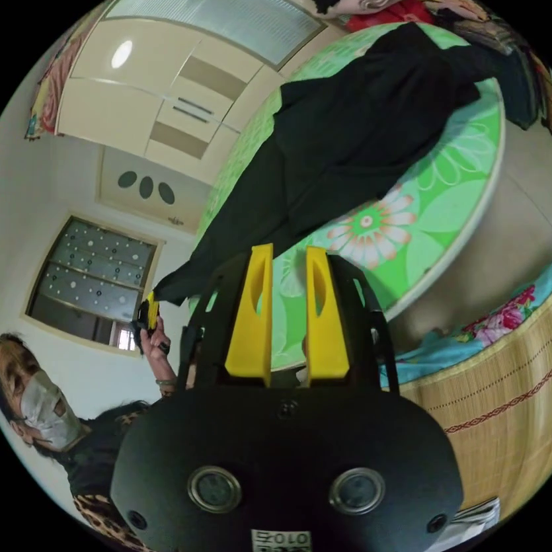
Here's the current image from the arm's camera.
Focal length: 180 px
[request] The spot at 231,133 vs the spot at 164,178: is the first one nearer the camera? Return a boolean.
[reply] True
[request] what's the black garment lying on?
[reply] It's on a table with a green floral top.
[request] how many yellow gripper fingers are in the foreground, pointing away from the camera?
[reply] two
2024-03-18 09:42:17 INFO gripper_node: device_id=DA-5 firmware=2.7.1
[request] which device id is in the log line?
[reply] DA-5
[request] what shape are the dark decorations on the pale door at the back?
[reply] oval
